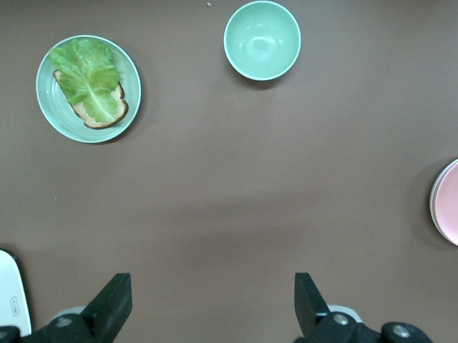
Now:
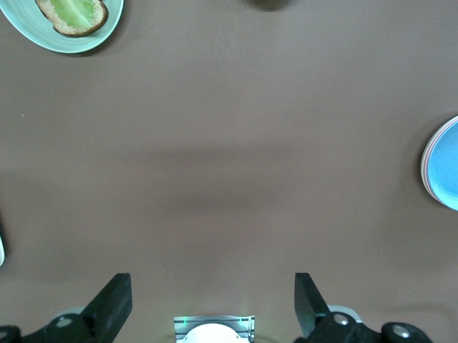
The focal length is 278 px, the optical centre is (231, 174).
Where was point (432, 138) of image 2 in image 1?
[435, 183]
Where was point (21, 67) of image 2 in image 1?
[56, 158]
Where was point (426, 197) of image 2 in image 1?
[440, 239]
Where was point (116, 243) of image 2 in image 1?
[139, 313]
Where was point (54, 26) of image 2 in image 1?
[85, 123]
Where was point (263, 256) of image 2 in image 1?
[286, 316]
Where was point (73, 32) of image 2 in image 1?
[100, 125]
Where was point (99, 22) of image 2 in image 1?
[120, 115]
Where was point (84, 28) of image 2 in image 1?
[109, 122]
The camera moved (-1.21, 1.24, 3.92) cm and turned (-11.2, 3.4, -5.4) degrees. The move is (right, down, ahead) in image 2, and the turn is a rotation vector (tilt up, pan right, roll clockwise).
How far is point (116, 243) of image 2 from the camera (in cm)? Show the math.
Same point in image 1: (139, 313)
Lens distortion: small
With the camera's turn undone = (139, 313) rotated by (11.2, -3.4, 5.4) degrees = (118, 243)
Shift in x = 118 − 116 = 2 px, too small to triangulate
Depth by eye ≈ 58.7 cm
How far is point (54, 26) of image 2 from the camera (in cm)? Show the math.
Same point in image 1: (85, 123)
Lens distortion: small
With the camera's turn undone = (85, 123) rotated by (11.2, -3.4, 5.4) degrees = (62, 45)
Shift in y = 45 − 26 = 19 px
Pixels from centre = 45 − 174 = -129 px
Depth = (focal length × move down − pixels from centre × move ahead) / shift = (278 × 1.24 − (-129) × 3.92) / 19 = (344.72 − (-505.68)) / 19 = 850.4 / 19 = 44.8 cm
